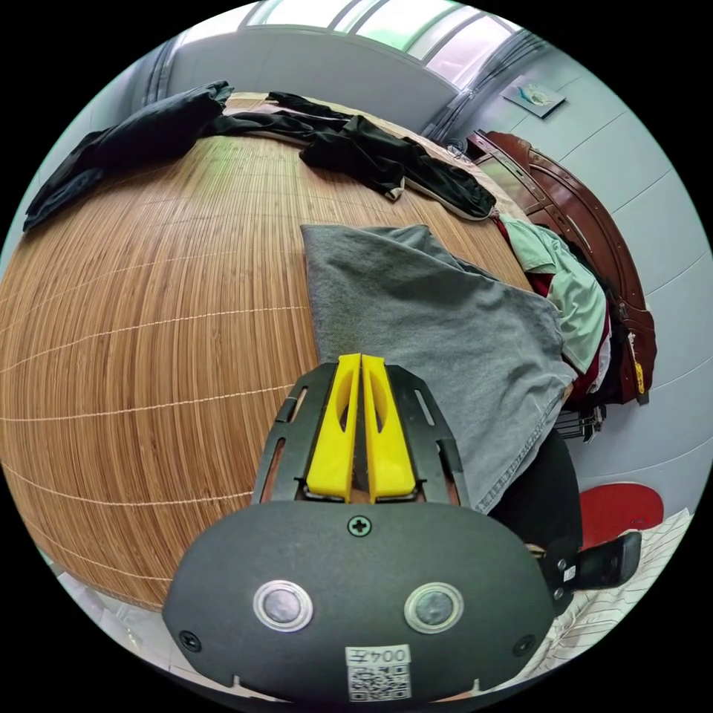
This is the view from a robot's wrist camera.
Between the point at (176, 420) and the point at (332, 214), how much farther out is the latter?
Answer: ~5.6 in
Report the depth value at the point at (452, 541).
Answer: ~1.6 in
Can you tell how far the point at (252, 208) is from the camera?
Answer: ~8.5 in
